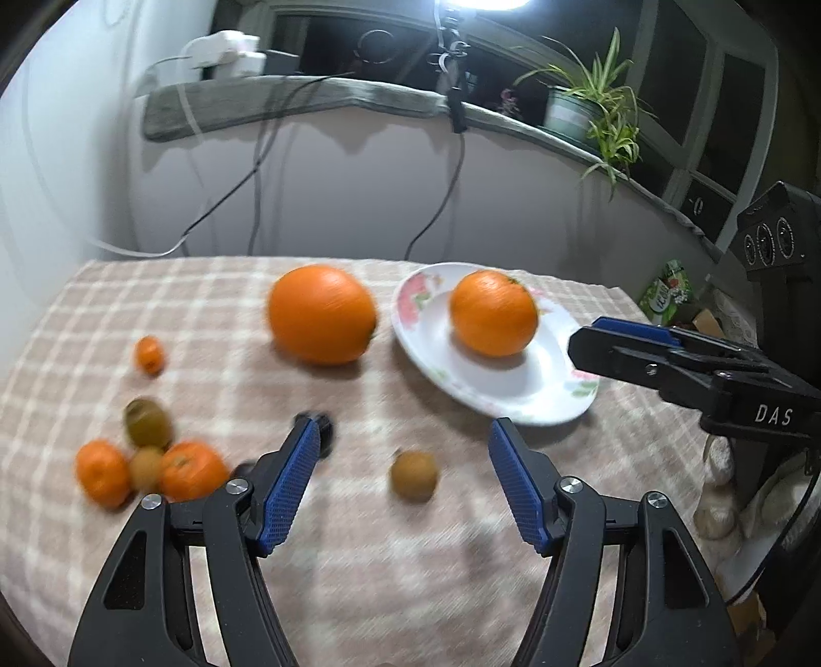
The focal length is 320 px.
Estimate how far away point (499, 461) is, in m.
0.10
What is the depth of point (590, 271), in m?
0.62
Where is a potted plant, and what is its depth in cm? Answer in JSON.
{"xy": [590, 108], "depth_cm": 38.6}
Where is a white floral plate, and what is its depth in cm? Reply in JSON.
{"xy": [544, 395], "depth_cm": 22.1}
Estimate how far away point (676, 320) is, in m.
0.62
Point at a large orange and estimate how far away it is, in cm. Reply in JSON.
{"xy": [494, 313], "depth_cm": 21.5}
